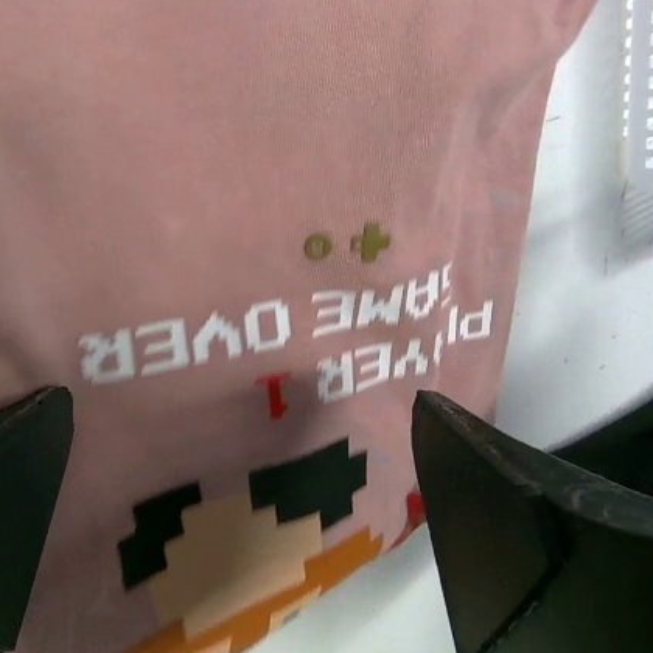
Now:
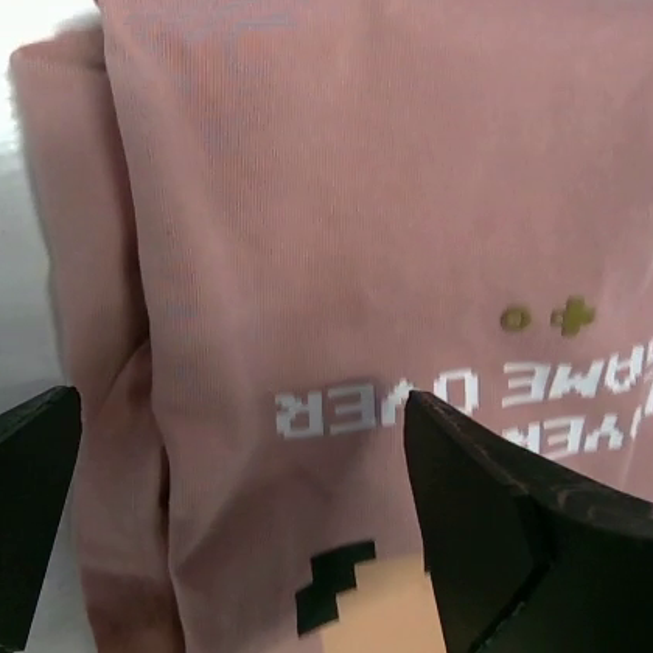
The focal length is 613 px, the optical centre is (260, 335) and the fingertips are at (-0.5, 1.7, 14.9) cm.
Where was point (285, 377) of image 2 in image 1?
[89, 318]
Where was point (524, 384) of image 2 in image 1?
[333, 313]
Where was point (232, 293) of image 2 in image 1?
[24, 226]
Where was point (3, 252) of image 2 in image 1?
out of view
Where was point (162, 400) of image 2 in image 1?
out of view
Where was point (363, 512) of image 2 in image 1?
[183, 454]
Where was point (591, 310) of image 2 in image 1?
[387, 235]
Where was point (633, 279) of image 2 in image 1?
[422, 205]
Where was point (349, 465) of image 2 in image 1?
[164, 406]
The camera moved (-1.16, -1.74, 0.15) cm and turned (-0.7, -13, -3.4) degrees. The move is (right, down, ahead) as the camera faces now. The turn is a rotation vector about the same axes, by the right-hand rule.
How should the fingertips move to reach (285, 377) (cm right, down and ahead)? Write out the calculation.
Same point in image 1: (89, 318)
Lens distortion: small
With the camera's turn undone = (89, 318) rotated by (0.7, 13, 3.4) degrees = (234, 306)
Shift in y = 306 − 377 = -71 px
Pixels from centre = 306 − 335 = -29 px
Depth = (focal length × move down − pixels from centre × move ahead) / shift = (613 × (-1.74) − (-29) × 0.15) / (-71) = (-1066.62 − (-4.35)) / (-71) = -1062.27 / (-71) = 15.0 cm
Right of the camera = (x − centre x) × depth / focal length = (285 − 260) × 15.0 / 613 = 0.6 cm
Down from the camera = (y − centre y) × depth / focal length = (377 − 335) × 15.0 / 613 = 1.0 cm
Offset = (right, down, depth) − fingertips = (0.6, 1.0, 15.0) − (-0.5, 1.7, 14.9) = (1.1, -0.7, 0.1) cm
If I closed now, would that point be between the fingertips? maybe
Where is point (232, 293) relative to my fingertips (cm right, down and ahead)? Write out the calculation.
Same point in image 1: (24, 226)
Lens distortion: small
With the camera's turn undone = (24, 226) rotated by (0.7, 13, 3.4) degrees = (179, 216)
Shift in y = 216 − 293 = -77 px
Pixels from centre = 216 − 335 = -119 px
Depth = (focal length × move down − pixels from centre × move ahead) / shift = (613 × (-1.74) − (-119) × 0.15) / (-77) = (-1066.62 − (-17.85)) / (-77) = -1048.77 / (-77) = 13.6 cm
Right of the camera = (x − centre x) × depth / focal length = (232 − 260) × 13.6 / 613 = -0.6 cm
Down from the camera = (y − centre y) × depth / focal length = (293 − 335) × 13.6 / 613 = -0.9 cm
Offset = (right, down, depth) − fingertips = (-0.6, -0.9, 13.6) − (-0.5, 1.7, 14.9) = (-0.1, -2.6, -1.3) cm
If I closed now, would that point be between the fingertips? no
